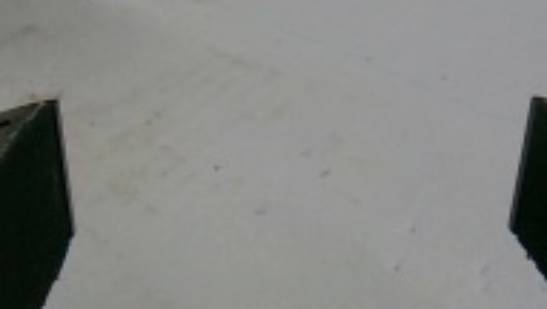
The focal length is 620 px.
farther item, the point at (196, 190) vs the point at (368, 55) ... the point at (368, 55)
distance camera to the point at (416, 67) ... 30.5 cm
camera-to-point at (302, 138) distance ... 26.7 cm
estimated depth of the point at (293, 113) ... 28.2 cm
